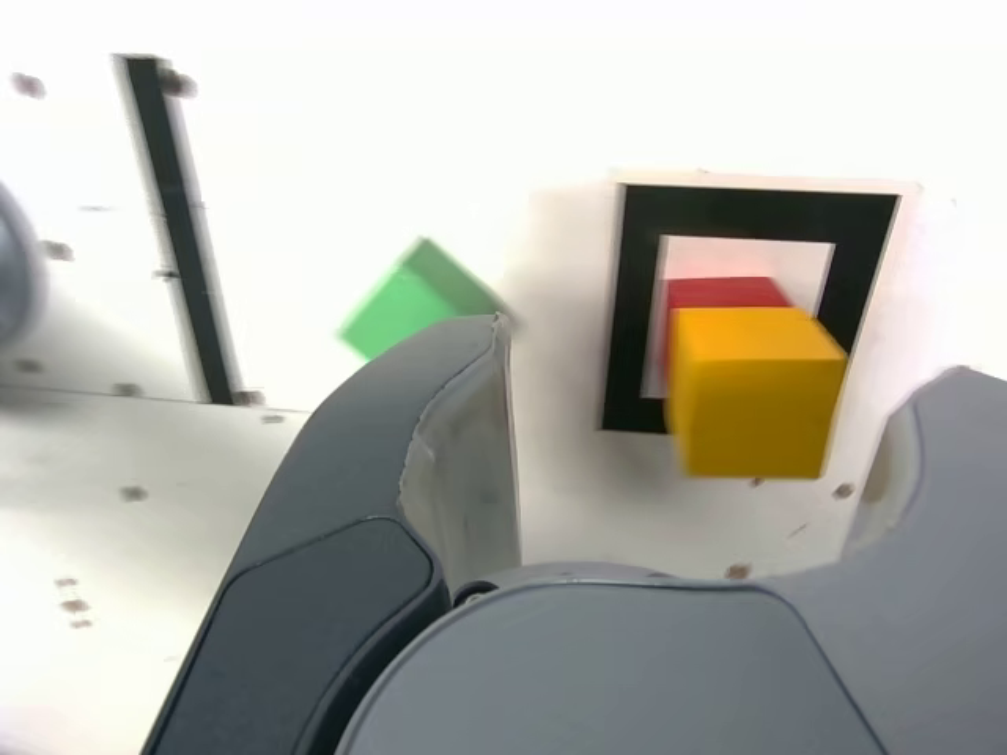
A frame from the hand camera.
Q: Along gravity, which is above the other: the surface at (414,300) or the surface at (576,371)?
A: The surface at (414,300) is higher.
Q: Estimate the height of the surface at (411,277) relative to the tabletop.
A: Its height is 0.040 meters.
